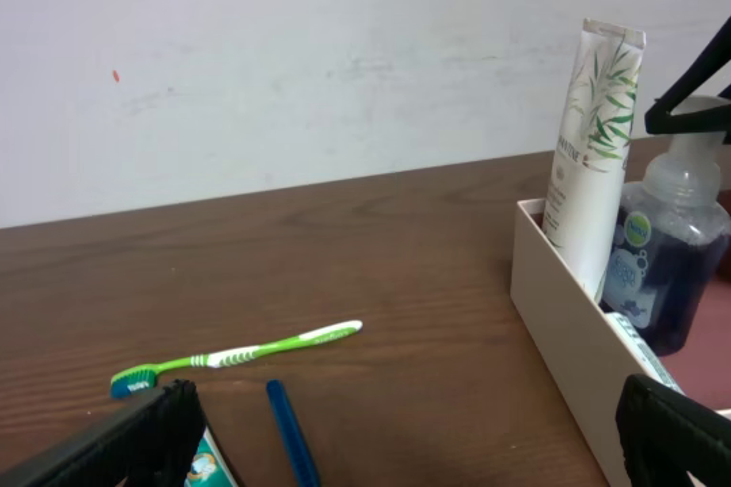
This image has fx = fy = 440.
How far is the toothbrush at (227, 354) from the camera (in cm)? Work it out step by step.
Real size ≈ 18.1 cm
Edges: (111, 386), (355, 320)
Size in pixels = sqrt((355 - 111)^2 + (386 - 320)^2) = 253 px
Distance from the camera = focal length * real size / size in pixels = 440 * 18.1 / 253 = 31.5 cm
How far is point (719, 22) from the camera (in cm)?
59.2
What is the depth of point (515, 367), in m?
0.312
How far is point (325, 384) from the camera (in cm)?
31.1
